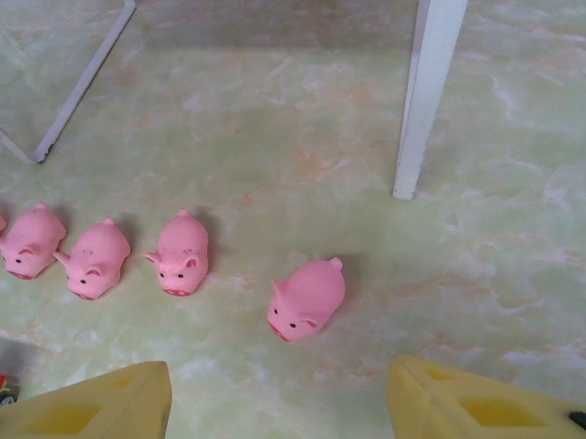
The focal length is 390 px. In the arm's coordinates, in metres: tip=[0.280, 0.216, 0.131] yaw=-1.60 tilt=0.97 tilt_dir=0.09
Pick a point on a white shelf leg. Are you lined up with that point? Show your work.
White shelf leg: at (427, 96)
Spot straight below the gripper: (319, 413)
Gap right in the picture ≈ 0.062 m
Gap up in the picture ≈ 0.113 m
Picture right, in the arm's axes = (cos(yaw), sin(yaw)) = (cos(-1.60), sin(-1.60)) = (-0.029, -1.000)
Picture up, in the arm's axes = (-sin(yaw), cos(yaw)) = (1.000, -0.029)
Move = gap right × picture right + gap up × picture up = 0.062 × (-0.029, -1.000) + 0.113 × (1.000, -0.029) = (0.111, -0.065) m
Goal = tip + move = (0.280, 0.216) + (0.111, -0.065) = (0.391, 0.151) m
Length of the move = √(0.111² + (-0.065)²) = 0.129 m
Lined up (within 0.02 m)? 0.129 ≥ 0.02, so no
